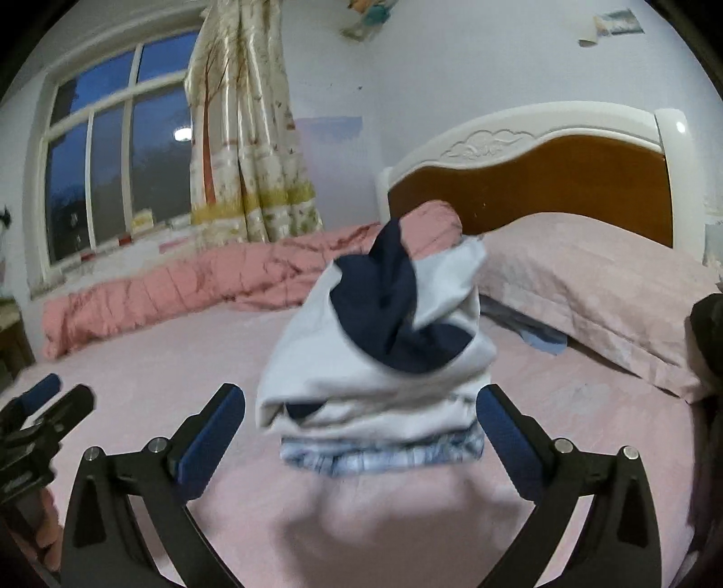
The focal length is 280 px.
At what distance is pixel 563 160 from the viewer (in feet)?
1.759

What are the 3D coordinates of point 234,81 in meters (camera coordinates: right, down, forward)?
(-0.578, -1.027, 0.871)

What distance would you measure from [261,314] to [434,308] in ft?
2.054

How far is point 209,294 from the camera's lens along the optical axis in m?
0.933

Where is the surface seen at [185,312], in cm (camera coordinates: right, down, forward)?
(-64.9, 2.9, 88.5)

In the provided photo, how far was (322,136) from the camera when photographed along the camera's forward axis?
1.282 metres

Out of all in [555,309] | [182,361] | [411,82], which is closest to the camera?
[555,309]

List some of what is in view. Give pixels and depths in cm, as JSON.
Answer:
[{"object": "blue plaid garment", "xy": [379, 455], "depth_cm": 22.2}]

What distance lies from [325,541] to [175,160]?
1.677 metres

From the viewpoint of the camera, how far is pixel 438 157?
100.0cm

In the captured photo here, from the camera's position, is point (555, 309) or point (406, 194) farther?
point (406, 194)

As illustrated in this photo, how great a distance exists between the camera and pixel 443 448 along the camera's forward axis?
8.50 inches

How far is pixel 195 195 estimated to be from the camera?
102.3 centimetres

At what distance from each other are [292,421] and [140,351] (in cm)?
68.1

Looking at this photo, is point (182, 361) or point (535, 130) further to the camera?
point (535, 130)

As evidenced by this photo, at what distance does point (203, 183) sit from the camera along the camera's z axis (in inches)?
39.51

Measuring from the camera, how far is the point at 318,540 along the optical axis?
0.153 m

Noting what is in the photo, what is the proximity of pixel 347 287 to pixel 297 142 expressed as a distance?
4.109ft
